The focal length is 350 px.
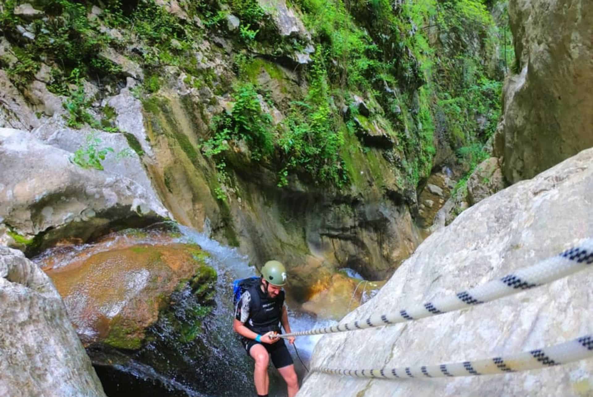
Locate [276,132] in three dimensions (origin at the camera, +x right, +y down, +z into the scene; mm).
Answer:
(-497, -1676, 8945)

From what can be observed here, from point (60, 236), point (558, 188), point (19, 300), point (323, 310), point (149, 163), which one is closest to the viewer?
point (558, 188)

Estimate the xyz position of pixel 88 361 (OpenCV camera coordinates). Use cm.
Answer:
(-178, 140, 302)

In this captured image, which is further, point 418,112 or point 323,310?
point 418,112

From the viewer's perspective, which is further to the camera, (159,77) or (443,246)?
(159,77)

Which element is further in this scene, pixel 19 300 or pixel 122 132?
pixel 122 132

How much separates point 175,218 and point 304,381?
170 inches

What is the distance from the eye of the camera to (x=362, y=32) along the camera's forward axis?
41.8ft

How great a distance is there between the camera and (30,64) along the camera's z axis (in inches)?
259

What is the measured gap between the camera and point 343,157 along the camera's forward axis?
11172 millimetres

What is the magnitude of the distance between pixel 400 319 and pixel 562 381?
0.56m

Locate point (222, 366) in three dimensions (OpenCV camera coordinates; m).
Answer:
(-0.95, 2.16, 4.54)

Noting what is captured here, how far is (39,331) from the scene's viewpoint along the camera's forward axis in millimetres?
2572

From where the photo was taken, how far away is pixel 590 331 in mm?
1308

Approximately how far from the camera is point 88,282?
409cm

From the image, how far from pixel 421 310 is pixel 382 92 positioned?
13.5 metres

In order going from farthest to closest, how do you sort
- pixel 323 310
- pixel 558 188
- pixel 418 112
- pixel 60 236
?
pixel 418 112
pixel 323 310
pixel 60 236
pixel 558 188

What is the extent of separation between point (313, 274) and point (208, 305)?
464 cm

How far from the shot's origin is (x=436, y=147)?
18.5 m

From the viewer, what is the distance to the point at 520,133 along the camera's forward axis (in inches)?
230

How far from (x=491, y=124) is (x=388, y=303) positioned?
20.8 metres

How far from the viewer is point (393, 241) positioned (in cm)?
1284

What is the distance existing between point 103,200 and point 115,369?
2480mm
